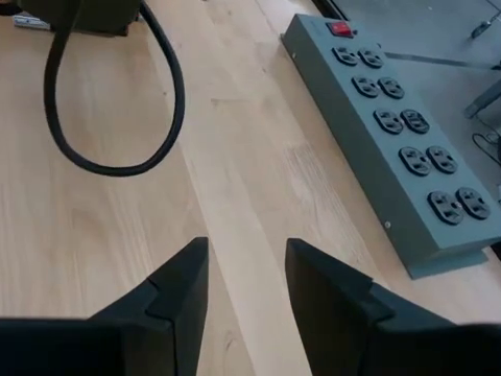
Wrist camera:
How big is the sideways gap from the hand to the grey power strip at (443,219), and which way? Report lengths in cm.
18.0 centimetres right
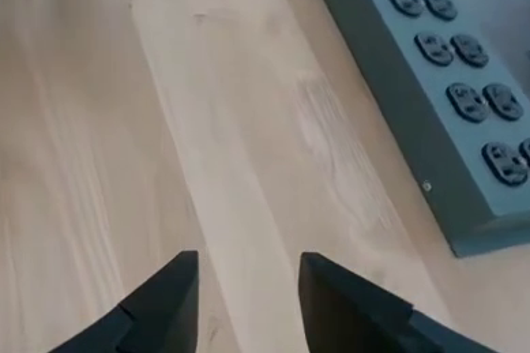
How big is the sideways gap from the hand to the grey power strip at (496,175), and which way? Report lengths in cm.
17.2 centimetres right
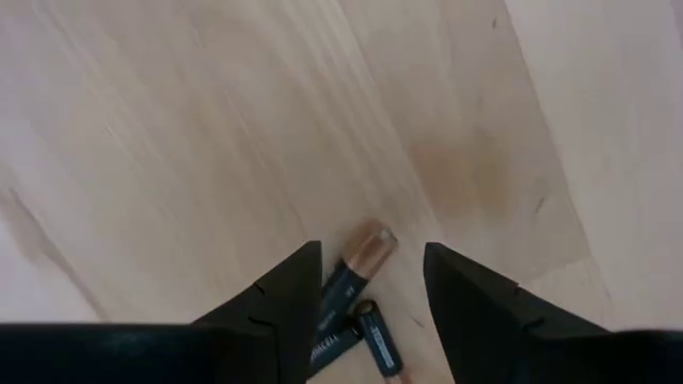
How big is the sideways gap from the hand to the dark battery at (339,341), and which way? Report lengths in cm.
1.2 centimetres left
